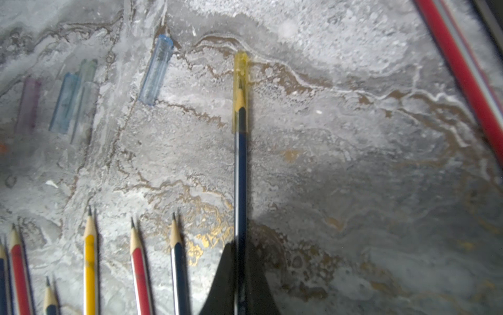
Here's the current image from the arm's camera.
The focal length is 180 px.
the red pencil located at (142, 291) offset from gripper (L/R) - Left 63 mm
the red pencil located at (142, 291) vertical displacement from fingertip boresight, wrist camera - Down 31 mm
